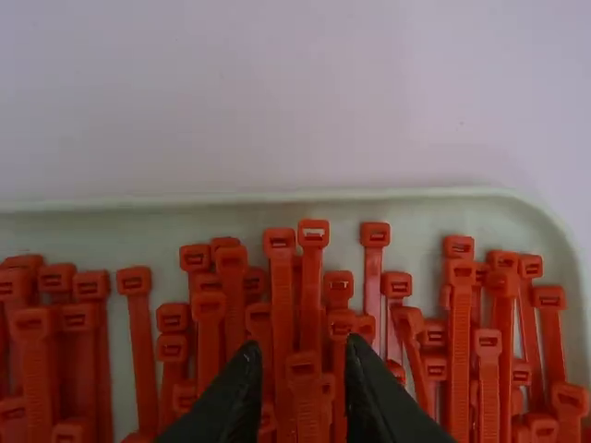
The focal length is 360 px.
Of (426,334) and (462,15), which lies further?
(462,15)

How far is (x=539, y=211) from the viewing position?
0.127 meters

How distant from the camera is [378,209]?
0.412ft

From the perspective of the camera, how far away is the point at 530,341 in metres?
0.128

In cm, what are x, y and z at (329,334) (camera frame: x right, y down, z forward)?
(0.8, 3.3, 10.9)

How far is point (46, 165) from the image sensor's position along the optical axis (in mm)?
116

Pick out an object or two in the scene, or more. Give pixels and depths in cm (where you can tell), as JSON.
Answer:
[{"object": "ties", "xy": [314, 278]}, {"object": "tray", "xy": [112, 226], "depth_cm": 11.3}]

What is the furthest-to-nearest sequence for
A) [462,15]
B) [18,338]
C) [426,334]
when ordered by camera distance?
[462,15] > [426,334] > [18,338]

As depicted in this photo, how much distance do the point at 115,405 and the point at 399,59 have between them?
0.154 metres

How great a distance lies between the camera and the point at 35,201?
0.108 m

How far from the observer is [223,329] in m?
0.110

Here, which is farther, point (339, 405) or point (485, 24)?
point (485, 24)

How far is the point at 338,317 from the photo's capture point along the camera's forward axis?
10.8 cm

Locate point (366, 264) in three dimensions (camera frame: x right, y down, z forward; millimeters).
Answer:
(21, 13, 123)

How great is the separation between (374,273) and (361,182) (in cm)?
3.3

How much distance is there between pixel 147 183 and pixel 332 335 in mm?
78

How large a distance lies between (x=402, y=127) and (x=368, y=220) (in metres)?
0.038

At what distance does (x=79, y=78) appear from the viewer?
0.397 ft
